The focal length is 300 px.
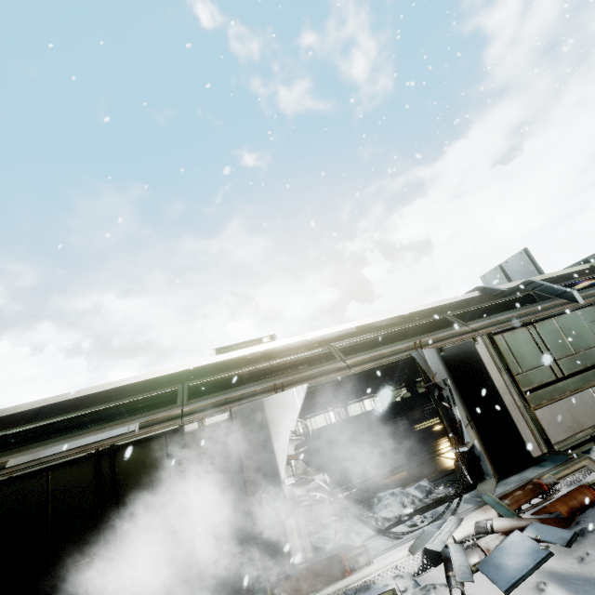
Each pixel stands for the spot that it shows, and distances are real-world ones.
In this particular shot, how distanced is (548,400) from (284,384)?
600cm

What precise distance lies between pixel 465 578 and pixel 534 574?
0.91m

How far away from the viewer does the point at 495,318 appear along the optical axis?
8.11 metres

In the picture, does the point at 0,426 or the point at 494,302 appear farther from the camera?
the point at 494,302

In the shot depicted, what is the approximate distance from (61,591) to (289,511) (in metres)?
3.36

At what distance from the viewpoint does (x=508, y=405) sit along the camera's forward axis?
666cm

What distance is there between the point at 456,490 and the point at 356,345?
7046 mm

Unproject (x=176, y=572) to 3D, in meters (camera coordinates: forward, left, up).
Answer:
(4.52, 1.84, -4.17)

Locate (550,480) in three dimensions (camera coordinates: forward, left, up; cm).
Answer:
(518, -441, -318)

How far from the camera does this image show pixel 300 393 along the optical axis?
5.30 meters

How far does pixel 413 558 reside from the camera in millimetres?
4473

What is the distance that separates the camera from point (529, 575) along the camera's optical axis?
348cm

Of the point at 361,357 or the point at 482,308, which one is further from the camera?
the point at 482,308

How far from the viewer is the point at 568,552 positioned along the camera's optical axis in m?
3.84

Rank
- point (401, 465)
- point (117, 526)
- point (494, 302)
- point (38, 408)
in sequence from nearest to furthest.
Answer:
1. point (117, 526)
2. point (38, 408)
3. point (494, 302)
4. point (401, 465)

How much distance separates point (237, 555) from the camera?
16.0 ft

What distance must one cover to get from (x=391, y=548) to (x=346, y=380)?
892 centimetres

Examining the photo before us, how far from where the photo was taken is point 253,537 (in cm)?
498

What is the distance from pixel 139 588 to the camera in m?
4.38

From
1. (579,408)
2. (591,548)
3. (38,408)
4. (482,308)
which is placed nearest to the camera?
(591,548)

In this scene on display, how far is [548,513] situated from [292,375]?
4715 millimetres

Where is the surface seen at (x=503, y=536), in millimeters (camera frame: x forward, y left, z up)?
(4121, -2853, -3316)

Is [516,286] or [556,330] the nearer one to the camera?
[556,330]
